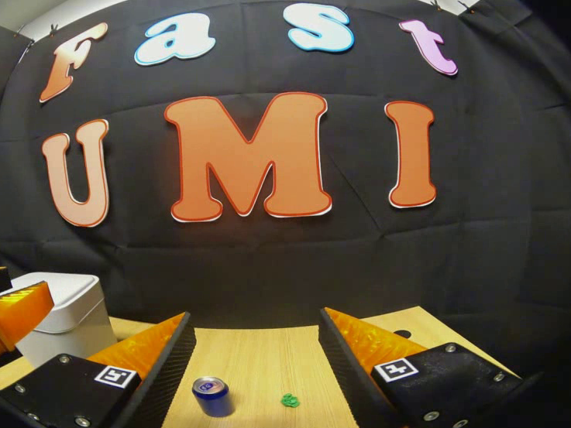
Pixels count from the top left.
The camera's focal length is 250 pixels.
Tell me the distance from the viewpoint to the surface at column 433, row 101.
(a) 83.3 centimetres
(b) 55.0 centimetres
a

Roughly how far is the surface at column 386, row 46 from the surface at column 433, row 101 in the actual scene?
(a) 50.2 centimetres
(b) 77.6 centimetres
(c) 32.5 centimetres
c

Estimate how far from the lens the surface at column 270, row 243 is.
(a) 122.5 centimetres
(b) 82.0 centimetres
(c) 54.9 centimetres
b

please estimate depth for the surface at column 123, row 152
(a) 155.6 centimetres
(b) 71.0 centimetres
b

